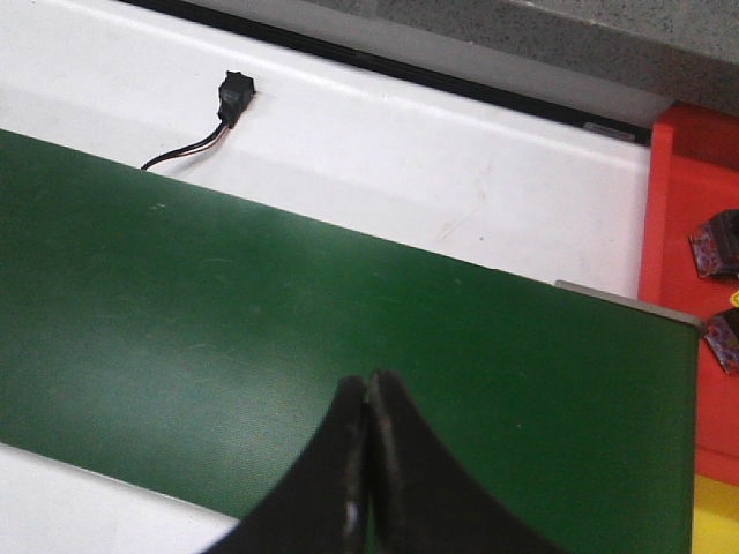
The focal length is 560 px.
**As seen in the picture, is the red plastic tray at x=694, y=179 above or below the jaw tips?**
In the picture, the red plastic tray at x=694, y=179 is above the jaw tips.

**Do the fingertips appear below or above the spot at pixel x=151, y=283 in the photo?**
In the photo, the fingertips are below the spot at pixel x=151, y=283.

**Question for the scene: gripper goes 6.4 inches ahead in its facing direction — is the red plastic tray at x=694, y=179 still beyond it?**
Yep

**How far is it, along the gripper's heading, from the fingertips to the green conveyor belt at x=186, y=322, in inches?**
Roughly 6.0 inches ahead of the tips.

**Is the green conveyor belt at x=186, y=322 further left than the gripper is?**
Yep

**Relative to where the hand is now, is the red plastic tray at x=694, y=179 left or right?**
The answer is right.

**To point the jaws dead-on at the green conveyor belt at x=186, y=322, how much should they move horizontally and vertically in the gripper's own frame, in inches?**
It's 3.5 inches to the left and 2.1 inches down.

